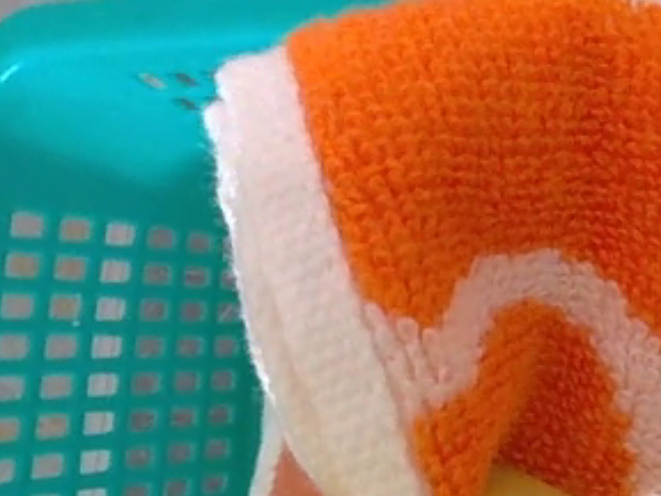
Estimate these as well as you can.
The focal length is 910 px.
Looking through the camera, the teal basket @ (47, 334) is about 0.250 m away.
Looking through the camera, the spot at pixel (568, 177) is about 0.095 m away.
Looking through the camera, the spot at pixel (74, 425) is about 0.257 m away.
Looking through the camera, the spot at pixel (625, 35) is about 0.096 m away.
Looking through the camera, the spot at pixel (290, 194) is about 0.079 m away.
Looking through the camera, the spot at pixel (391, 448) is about 0.075 m away.
